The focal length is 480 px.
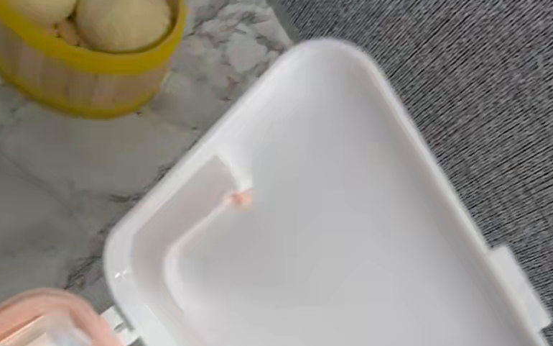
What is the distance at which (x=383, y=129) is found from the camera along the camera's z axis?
0.177 metres

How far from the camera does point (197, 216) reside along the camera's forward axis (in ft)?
0.716

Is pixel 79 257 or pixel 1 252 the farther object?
pixel 79 257

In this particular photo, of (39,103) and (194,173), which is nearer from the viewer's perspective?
(194,173)

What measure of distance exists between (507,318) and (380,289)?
0.155ft

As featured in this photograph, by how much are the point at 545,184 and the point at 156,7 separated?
41.9 cm

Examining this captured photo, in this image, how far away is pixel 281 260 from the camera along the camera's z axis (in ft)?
0.691

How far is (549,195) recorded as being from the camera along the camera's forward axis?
20.76 inches

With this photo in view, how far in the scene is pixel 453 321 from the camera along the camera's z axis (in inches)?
7.11

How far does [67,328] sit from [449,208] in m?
0.174

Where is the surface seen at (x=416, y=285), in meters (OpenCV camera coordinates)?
(0.055, 0.042, 0.185)

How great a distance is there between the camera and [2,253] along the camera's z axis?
32.6 centimetres

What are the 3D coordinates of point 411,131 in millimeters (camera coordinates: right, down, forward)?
(46, -12, 173)

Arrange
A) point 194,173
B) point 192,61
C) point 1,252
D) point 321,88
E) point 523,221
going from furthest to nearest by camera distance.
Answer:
point 523,221
point 192,61
point 1,252
point 194,173
point 321,88

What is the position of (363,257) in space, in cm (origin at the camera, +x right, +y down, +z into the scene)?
(3.6, 3.3, 19.3)

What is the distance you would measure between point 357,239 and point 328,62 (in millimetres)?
63

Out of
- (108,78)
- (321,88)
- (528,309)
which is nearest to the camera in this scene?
(528,309)

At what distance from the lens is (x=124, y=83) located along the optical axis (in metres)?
0.394

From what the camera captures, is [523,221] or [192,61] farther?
[523,221]

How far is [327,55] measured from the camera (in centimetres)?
17.7

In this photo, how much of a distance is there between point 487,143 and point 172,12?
356 mm

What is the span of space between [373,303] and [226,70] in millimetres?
364

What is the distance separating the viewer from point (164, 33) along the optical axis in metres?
0.413
